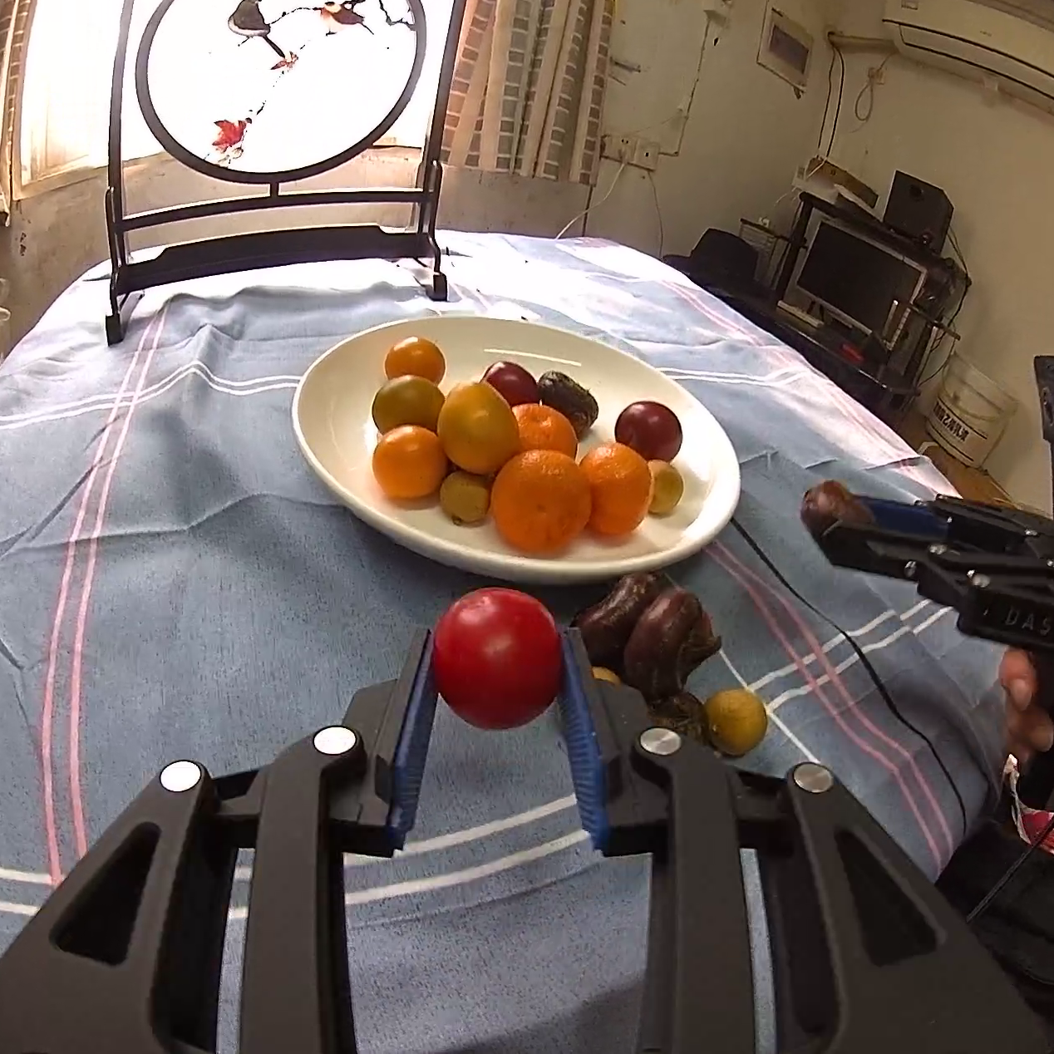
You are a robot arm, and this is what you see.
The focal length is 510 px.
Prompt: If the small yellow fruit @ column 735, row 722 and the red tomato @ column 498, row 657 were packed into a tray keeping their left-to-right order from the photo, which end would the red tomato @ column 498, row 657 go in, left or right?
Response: Left

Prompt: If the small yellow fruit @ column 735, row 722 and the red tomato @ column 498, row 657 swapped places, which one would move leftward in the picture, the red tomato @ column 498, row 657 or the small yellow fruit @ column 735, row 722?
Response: The small yellow fruit

